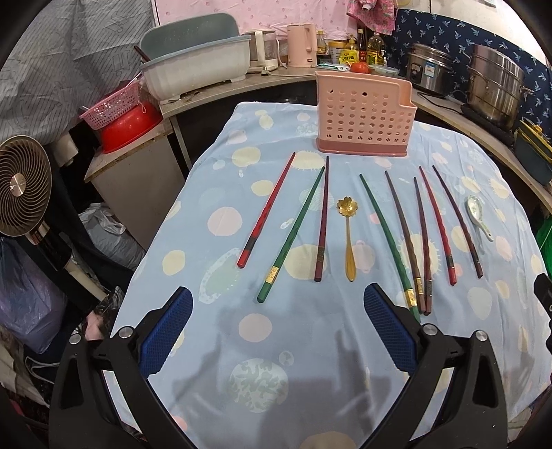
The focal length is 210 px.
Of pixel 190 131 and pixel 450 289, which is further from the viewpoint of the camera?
pixel 190 131

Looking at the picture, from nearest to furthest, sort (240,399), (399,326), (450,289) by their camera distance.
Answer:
(399,326) < (240,399) < (450,289)

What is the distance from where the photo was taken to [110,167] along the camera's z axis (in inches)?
21.43

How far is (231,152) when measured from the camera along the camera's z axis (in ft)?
1.267

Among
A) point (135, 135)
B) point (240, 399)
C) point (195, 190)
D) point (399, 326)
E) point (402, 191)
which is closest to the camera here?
point (399, 326)

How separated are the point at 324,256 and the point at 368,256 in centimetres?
5.1

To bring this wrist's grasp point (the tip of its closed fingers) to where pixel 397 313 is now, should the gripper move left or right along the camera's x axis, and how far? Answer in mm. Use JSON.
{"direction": "right", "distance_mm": 54}

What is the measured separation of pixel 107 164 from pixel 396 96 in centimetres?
82.5

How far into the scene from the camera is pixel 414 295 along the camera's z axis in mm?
184

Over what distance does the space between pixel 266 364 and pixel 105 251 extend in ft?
2.685

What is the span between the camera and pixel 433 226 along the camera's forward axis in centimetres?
24.3

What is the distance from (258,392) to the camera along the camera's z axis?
14.0 centimetres

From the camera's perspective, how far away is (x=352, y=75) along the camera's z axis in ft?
0.987

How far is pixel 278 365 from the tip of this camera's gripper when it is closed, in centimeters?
9.2

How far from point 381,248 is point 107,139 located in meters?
0.916

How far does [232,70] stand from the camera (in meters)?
0.620

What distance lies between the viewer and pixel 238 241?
25.2 centimetres

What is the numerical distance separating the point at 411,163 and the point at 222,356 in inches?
16.95

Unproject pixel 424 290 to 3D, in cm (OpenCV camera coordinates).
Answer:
(16.3, 7.3, 18.5)

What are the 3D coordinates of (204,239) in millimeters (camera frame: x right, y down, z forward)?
(-90, 19, 257)

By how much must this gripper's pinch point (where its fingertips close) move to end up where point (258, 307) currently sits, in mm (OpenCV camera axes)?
(-17, 46, 65)

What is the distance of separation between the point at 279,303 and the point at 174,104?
2.234 ft

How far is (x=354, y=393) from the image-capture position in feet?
0.429

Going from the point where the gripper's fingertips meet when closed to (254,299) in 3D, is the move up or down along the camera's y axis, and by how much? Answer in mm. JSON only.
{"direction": "down", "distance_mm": 40}

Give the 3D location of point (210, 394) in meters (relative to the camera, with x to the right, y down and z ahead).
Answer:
(-0.059, 0.151, 0.136)

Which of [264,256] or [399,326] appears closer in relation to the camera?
[399,326]

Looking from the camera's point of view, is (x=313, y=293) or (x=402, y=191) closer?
(x=313, y=293)
